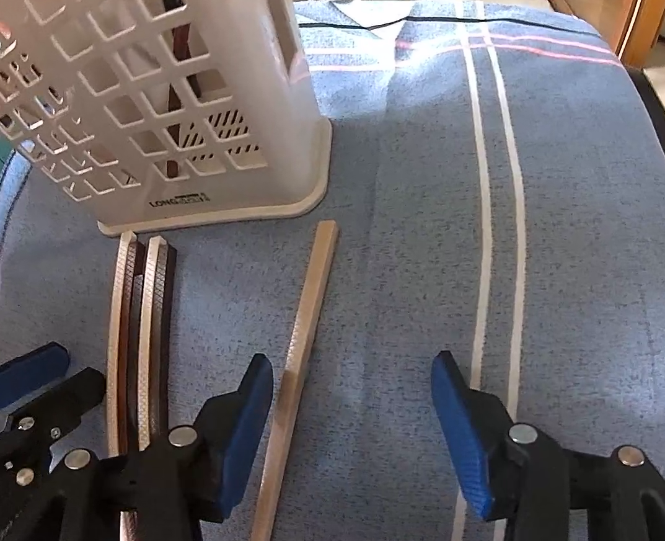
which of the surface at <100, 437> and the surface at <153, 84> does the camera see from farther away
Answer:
the surface at <100, 437>
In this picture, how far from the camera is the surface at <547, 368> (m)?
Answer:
0.107 m
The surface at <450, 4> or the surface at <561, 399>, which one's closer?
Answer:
the surface at <561, 399>
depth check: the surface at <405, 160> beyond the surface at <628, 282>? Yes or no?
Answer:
yes
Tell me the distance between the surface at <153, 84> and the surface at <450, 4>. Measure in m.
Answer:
0.186 m
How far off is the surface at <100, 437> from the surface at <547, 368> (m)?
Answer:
0.179 m
